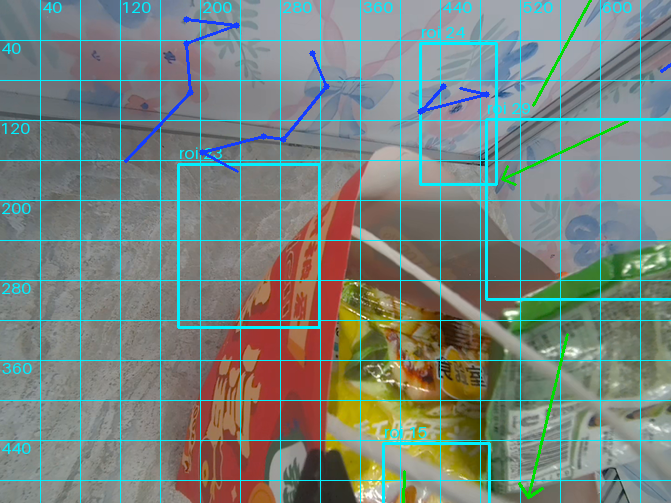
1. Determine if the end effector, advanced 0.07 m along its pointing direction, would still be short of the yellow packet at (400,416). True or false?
False
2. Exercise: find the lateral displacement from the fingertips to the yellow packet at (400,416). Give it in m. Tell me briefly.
Probably 0.036 m to the right.
